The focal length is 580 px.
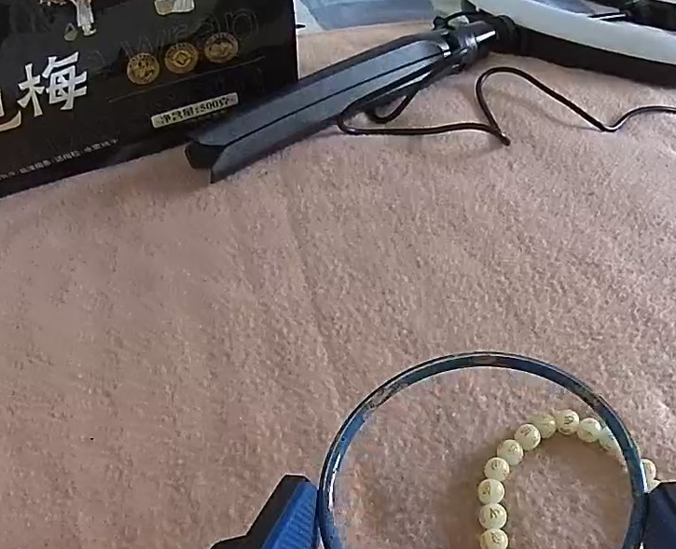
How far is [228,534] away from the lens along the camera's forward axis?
0.505 feet

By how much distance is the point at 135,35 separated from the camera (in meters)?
0.25

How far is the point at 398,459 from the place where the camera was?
0.544 feet

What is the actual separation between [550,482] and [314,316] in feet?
0.33

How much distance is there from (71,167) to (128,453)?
18.2 centimetres

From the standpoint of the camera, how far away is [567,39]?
33.8cm

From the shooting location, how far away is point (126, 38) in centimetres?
25.3

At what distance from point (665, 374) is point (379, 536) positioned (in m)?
0.11

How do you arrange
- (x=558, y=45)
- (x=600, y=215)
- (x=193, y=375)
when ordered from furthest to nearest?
(x=558, y=45)
(x=600, y=215)
(x=193, y=375)

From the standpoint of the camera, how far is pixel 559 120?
296 mm

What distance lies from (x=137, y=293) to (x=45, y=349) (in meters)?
0.04

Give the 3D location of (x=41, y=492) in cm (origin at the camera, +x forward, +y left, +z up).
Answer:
(16.7, 10.5, -6.8)

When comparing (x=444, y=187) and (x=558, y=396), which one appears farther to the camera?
(x=444, y=187)

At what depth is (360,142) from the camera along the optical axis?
287mm

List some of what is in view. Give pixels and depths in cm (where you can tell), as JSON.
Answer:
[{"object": "pink blanket", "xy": [569, 275], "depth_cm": 21.4}, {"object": "white ring light", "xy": [611, 28]}, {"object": "cream bead bracelet", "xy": [496, 513]}, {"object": "glossy black snack bag", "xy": [84, 23], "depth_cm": 24.5}]

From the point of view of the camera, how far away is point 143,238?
24.9 cm

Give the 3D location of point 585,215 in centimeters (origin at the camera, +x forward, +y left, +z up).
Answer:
(24.0, -10.9, 2.8)
